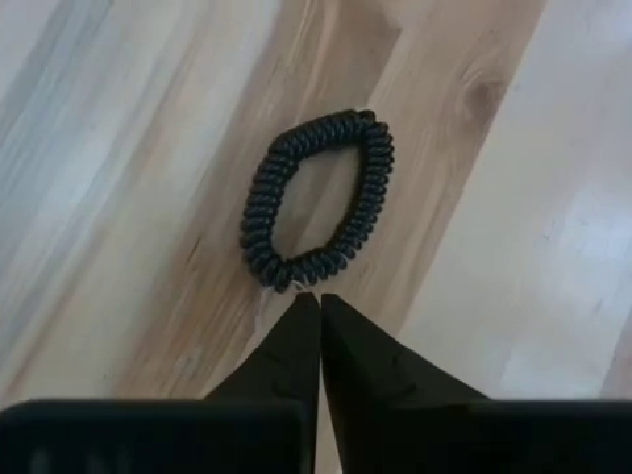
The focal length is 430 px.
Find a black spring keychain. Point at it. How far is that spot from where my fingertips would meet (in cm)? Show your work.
Where the fingertips would meet: at (321, 315), depth ≈ 11.0 cm
Black spring keychain: at (345, 129), depth ≈ 13.0 cm
Ahead = object depth − fingertip depth = 13.0 − 11.0 = 2.0 cm
Right of the fingertips ≈ 0.9 cm
Down from the fingertips ≈ -5.3 cm
Straight-line distance = √(ahead² + right² + down²) = √(2.0² + 0.9² + (-5.3)²) = 5.7 cm
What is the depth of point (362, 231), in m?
0.132
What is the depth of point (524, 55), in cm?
15.5
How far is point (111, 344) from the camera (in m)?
0.120
